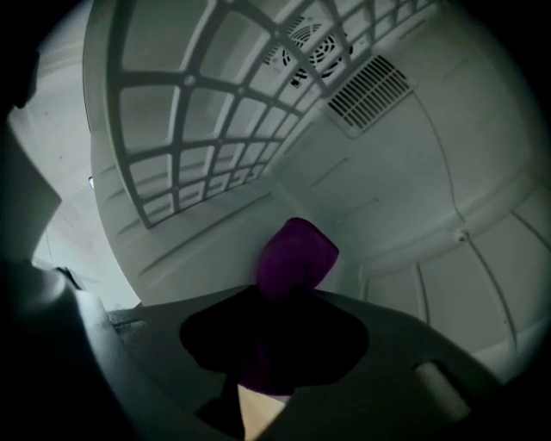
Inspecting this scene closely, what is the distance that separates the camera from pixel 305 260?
0.330ft

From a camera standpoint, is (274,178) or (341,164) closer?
(341,164)

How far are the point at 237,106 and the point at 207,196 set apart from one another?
9.4 centimetres

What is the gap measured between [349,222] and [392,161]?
0.09m

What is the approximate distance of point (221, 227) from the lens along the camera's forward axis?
12.3cm

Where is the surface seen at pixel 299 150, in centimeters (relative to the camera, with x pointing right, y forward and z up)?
(3.0, 15.9, 9.1)

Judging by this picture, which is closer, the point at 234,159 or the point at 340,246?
the point at 234,159

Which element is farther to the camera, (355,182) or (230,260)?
(355,182)

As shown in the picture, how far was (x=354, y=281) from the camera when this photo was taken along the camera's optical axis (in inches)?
6.05

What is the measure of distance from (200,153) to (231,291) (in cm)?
17.0

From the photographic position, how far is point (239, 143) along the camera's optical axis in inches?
3.62

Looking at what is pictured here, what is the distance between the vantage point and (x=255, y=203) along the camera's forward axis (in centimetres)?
16.1

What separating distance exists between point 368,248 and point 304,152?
6.33 inches

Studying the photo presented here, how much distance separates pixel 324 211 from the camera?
176 mm

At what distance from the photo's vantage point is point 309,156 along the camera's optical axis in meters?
0.15

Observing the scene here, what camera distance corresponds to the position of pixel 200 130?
0.543ft

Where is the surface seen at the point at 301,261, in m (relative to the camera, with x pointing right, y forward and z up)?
(0.020, 0.100, -0.034)

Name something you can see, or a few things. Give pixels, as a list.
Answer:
- slotted vent (370, 90)
- round fan (301, 34)
